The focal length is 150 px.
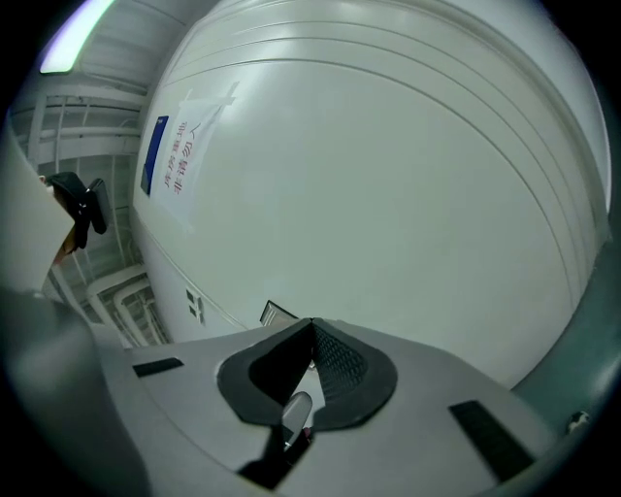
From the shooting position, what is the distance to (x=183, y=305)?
59.3 centimetres

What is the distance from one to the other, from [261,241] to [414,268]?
0.25 meters

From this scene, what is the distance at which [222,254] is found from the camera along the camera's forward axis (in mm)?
280

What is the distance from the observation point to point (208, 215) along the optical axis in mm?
270

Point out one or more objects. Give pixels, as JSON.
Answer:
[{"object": "printed notice", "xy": [175, 155]}]

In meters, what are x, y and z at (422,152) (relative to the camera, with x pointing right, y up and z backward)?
(0.148, 0.130, -0.151)

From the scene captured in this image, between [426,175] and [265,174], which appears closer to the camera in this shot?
[426,175]

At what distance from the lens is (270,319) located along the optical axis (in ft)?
0.90

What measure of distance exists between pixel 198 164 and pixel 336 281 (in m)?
0.38

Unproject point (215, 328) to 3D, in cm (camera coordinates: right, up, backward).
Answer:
(-42.8, -35.2, -53.0)

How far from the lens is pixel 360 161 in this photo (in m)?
0.18

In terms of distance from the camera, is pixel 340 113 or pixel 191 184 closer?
pixel 340 113

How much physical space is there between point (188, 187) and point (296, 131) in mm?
284

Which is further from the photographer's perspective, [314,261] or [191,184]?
[191,184]

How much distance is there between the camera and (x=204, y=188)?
0.26m

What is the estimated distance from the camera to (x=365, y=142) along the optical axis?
0.17 meters

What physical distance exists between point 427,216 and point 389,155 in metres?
0.10

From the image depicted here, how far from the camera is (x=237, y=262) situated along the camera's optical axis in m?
0.27
